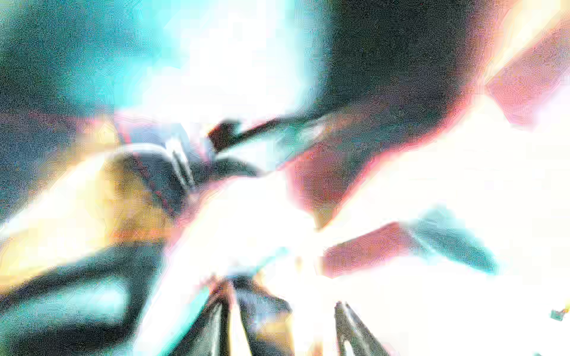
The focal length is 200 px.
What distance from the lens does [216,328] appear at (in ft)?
0.24

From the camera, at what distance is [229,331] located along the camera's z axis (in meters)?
0.07

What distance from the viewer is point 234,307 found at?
75mm
